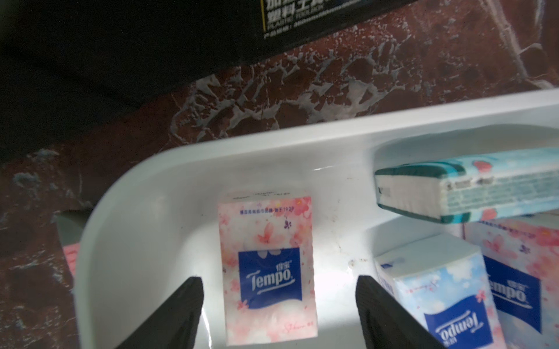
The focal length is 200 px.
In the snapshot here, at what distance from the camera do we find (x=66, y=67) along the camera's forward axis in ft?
0.239

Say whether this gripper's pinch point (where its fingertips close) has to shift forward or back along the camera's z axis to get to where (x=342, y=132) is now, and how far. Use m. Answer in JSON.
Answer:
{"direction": "back", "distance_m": 0.025}

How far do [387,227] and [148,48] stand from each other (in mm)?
162

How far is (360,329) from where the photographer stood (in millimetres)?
138

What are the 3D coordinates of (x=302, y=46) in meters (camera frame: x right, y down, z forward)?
(0.016, -0.081, 0.133)

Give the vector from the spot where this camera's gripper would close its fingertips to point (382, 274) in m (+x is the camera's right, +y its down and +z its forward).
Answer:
(0.065, 0.010, 0.028)

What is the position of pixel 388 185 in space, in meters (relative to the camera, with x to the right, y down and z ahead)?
(0.065, 0.006, 0.116)

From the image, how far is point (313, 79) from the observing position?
0.134 metres

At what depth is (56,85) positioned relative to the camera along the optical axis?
8.0 centimetres

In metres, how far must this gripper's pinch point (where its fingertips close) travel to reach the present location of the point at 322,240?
0.049

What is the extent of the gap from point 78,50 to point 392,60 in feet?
0.544

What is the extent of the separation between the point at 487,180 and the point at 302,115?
0.321 feet

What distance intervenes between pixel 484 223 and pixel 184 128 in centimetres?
19.7

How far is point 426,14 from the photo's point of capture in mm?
134

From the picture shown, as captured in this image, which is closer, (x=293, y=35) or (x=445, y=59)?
(x=293, y=35)

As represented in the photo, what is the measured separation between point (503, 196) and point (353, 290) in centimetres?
9.6

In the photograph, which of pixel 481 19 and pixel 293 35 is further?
pixel 481 19

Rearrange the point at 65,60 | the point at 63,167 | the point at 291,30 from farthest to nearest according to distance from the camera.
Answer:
the point at 63,167
the point at 291,30
the point at 65,60

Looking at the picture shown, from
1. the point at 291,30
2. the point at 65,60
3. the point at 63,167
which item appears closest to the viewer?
the point at 65,60

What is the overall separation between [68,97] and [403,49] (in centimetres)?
19.4

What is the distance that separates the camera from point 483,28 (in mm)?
135

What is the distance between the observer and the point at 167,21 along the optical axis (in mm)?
71

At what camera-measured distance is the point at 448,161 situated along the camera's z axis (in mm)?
89

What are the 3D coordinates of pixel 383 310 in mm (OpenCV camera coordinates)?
(39, 47, 72)

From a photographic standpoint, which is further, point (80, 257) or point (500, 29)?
point (500, 29)

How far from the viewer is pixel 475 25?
135 mm

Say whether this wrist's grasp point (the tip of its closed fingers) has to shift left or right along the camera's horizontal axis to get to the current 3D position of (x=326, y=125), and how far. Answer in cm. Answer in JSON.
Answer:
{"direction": "right", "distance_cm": 1.7}
